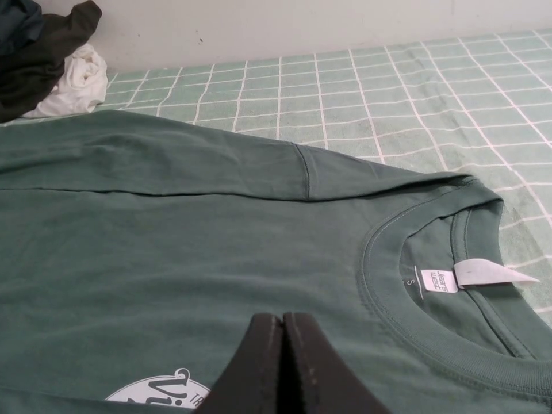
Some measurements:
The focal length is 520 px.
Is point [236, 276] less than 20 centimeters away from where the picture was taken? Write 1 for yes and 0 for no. 0
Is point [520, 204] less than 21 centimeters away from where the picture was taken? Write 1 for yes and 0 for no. 0
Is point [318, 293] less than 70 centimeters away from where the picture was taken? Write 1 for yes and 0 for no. 1
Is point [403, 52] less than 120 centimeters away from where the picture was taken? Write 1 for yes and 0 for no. 1
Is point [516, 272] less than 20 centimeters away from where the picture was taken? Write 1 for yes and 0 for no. 0
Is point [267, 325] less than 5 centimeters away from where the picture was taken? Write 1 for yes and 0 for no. 0
